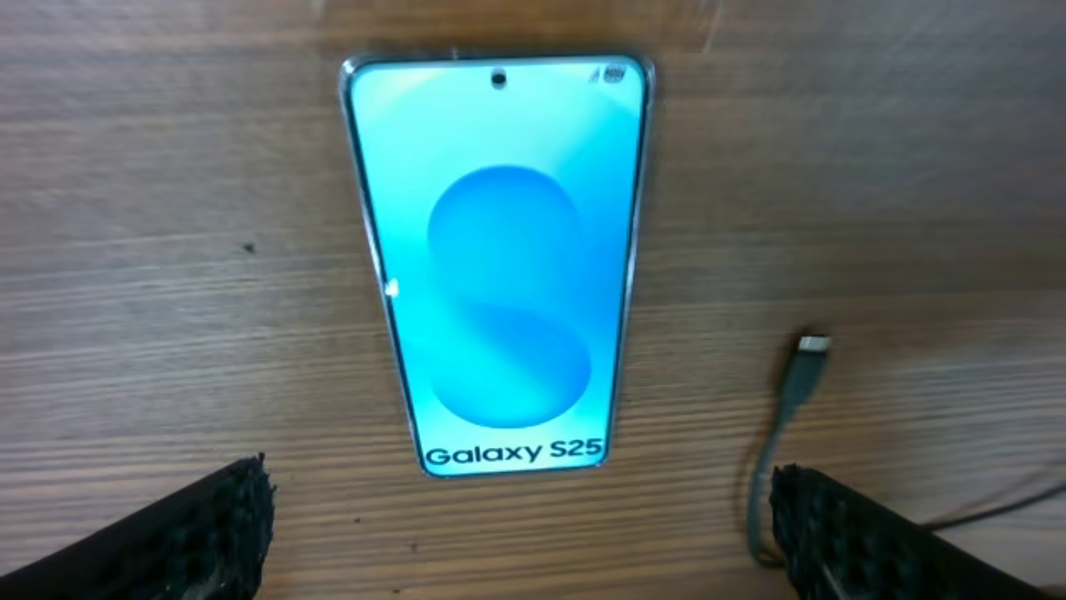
would the phone at x=497, y=140 be more than 10 centimeters across
Nope

How far back from the lens is the phone at x=497, y=140?
About 12.9 centimeters

